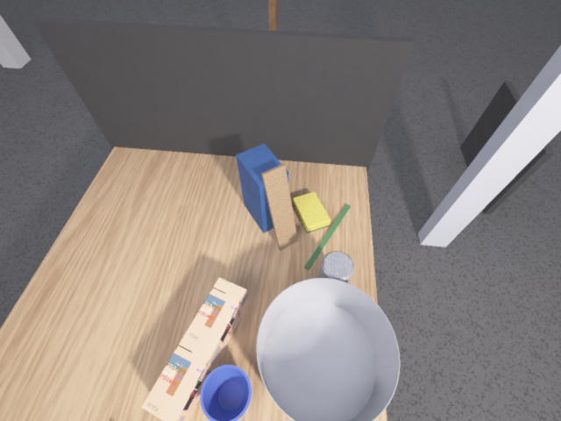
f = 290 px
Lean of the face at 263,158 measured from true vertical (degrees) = 90
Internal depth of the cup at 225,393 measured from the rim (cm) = 6.5
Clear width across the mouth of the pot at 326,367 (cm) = 23.8
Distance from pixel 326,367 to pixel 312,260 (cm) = 23.8
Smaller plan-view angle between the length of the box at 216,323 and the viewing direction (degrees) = 24
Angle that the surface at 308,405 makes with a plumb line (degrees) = 90
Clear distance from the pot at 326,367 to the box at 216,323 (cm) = 6.4
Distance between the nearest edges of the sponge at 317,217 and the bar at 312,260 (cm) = 0.7
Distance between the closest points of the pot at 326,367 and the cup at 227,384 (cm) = 2.3
